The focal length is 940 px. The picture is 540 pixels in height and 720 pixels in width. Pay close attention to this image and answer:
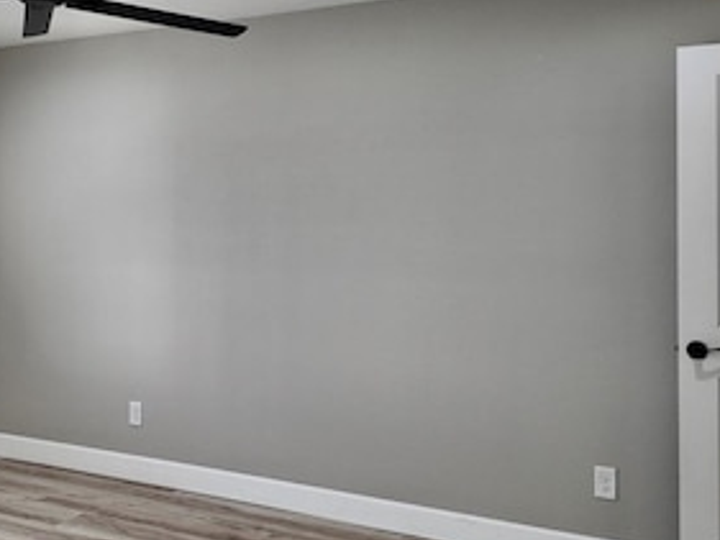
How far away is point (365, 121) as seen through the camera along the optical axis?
4346mm

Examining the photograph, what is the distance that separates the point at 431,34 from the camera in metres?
4.19

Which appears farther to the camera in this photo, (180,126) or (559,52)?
(180,126)

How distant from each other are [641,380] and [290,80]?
2.01 metres

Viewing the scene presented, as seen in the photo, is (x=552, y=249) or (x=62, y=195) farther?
(x=62, y=195)

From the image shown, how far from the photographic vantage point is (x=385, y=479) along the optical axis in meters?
4.41

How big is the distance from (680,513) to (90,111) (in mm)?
3379

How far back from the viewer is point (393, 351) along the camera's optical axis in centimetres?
436

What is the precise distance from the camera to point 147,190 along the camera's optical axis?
4871 mm

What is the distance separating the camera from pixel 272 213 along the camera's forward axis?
4.57m

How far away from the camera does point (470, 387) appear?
4.22 m

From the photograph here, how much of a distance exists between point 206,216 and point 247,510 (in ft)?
4.75

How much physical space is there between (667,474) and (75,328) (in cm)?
301

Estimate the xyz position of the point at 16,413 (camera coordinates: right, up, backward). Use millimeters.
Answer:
(-1987, -838, -5307)

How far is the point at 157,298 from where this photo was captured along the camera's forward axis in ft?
16.0

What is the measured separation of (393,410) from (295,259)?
83cm

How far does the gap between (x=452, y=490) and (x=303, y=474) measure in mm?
724

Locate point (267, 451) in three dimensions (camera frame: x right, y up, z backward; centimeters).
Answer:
(-46, -88, -465)

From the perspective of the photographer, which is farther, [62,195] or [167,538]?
[62,195]

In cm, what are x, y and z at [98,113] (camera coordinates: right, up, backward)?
(-142, 85, -497)

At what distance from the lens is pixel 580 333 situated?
4.03 m
